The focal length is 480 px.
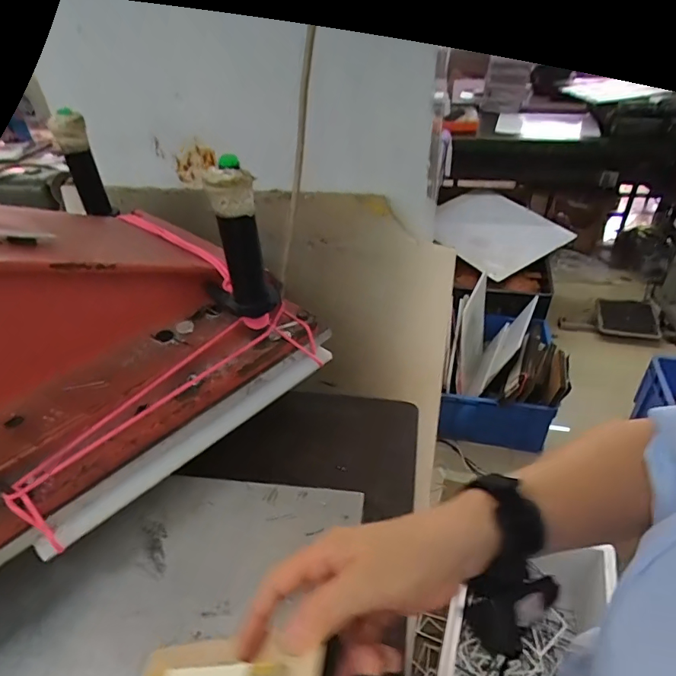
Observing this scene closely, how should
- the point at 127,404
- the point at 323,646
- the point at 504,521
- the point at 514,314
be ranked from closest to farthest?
1. the point at 323,646
2. the point at 504,521
3. the point at 127,404
4. the point at 514,314

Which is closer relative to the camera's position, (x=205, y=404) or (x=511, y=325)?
(x=205, y=404)

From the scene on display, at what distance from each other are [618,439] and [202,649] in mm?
329

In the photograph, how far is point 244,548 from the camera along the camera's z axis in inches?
16.27

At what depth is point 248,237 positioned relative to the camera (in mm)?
405

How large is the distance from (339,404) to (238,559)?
224 mm

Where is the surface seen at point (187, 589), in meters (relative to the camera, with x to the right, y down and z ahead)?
(-0.123, 0.206, 0.389)

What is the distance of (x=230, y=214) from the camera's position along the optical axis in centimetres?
38.8

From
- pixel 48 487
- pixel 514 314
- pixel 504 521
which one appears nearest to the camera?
pixel 504 521

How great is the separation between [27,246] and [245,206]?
0.609 feet

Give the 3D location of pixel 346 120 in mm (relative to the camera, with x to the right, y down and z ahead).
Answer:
(12, -305, 667)

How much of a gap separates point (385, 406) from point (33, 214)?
17.21 inches

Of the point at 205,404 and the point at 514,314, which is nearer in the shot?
the point at 205,404

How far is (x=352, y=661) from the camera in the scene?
27.1 centimetres

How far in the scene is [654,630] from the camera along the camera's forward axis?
0.22m

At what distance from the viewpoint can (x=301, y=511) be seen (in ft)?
1.44

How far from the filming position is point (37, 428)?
1.294 ft

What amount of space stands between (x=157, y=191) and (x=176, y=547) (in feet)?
1.62

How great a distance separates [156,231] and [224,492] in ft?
0.98

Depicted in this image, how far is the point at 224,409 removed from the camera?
45.9 centimetres

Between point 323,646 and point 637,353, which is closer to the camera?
point 323,646

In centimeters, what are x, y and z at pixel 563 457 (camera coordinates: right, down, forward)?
(17.1, 9.0, 36.1)

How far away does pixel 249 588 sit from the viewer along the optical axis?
388 millimetres
